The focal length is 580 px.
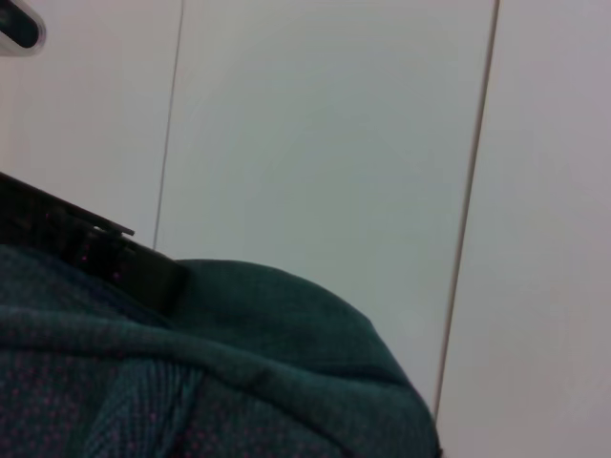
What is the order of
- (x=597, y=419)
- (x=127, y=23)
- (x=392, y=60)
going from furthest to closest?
1. (x=127, y=23)
2. (x=392, y=60)
3. (x=597, y=419)

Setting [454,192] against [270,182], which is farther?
[270,182]

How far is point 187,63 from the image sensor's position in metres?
0.632

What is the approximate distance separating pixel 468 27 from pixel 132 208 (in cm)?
43.4

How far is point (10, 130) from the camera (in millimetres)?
878

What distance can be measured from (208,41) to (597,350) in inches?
18.37

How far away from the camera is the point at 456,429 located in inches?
16.67

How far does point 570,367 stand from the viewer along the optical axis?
0.381m

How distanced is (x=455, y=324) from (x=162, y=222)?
14.30 inches

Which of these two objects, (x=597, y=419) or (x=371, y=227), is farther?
(x=371, y=227)

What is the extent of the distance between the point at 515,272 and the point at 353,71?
0.216 metres

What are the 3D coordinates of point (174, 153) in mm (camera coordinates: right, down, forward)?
(-153, -87, 643)

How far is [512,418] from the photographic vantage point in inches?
15.78

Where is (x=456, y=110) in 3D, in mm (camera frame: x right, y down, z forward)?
(108, -91, 435)

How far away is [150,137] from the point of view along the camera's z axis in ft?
2.201

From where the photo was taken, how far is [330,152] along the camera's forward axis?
506 millimetres

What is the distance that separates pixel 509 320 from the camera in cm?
40.5

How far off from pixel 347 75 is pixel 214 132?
0.563 feet

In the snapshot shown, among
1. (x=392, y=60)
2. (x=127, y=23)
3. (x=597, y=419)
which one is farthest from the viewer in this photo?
(x=127, y=23)

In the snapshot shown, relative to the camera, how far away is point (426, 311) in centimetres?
44.2

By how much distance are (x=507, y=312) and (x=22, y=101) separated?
76.3cm

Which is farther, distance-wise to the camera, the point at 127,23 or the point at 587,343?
the point at 127,23

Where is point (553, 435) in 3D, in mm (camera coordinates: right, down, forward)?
(159, 135, 385)
